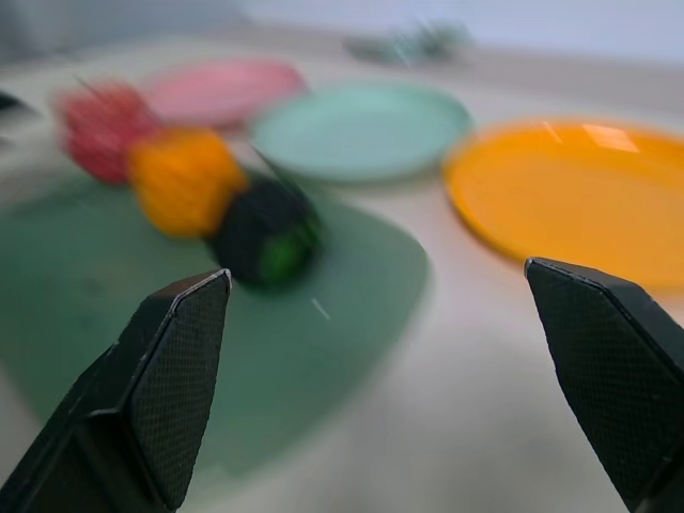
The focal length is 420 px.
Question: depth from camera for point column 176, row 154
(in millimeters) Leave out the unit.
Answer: 249

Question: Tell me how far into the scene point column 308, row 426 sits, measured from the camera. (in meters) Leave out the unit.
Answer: 0.170

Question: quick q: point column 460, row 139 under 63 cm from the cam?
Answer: Yes.

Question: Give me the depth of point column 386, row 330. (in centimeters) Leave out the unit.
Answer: 20.7

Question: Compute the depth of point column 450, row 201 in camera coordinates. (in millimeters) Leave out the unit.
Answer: 296

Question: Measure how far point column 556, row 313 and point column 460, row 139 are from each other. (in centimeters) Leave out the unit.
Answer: 27.6

